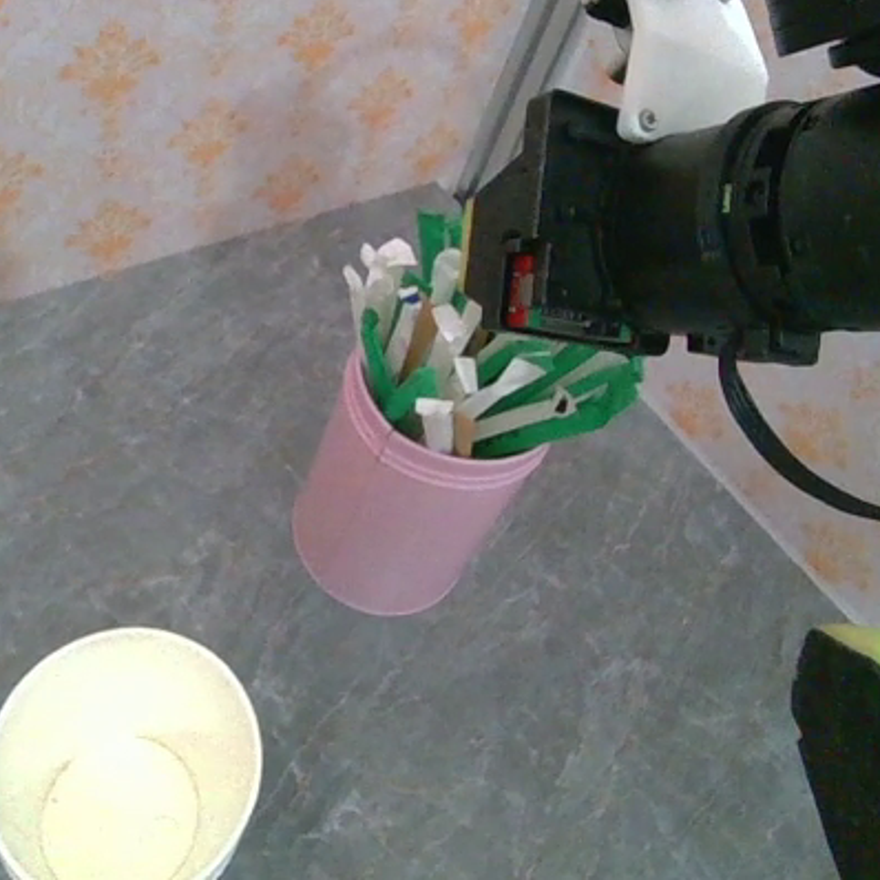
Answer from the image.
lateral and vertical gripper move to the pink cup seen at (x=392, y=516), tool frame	right 1.3 cm; down 17.9 cm
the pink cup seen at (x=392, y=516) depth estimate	41.4 cm
